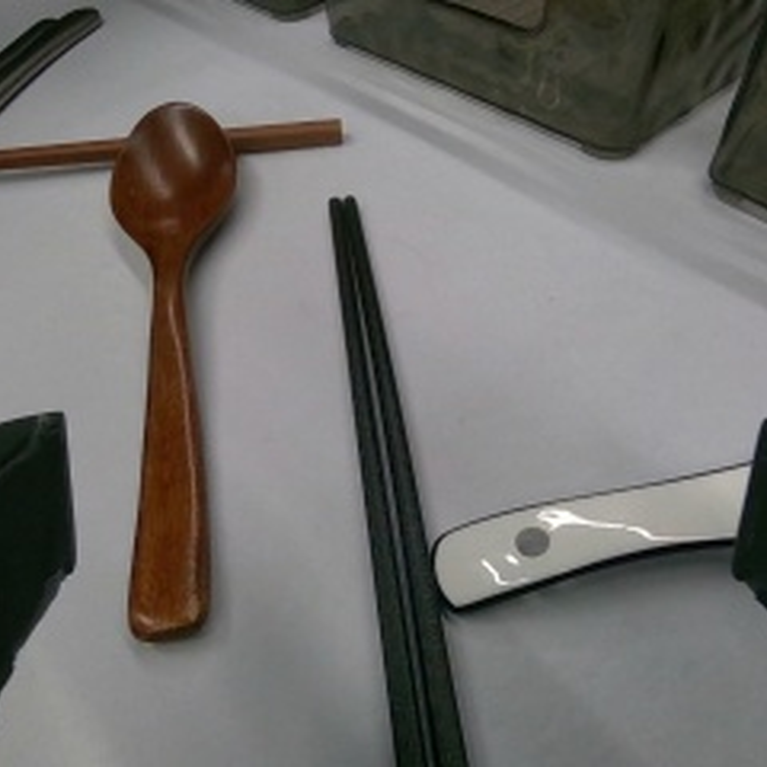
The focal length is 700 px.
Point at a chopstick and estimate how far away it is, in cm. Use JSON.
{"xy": [423, 711], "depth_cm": 12.3}
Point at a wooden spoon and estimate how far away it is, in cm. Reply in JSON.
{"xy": [174, 177], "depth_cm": 21.4}
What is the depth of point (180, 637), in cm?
13.8
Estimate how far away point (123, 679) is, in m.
0.134
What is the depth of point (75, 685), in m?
0.134
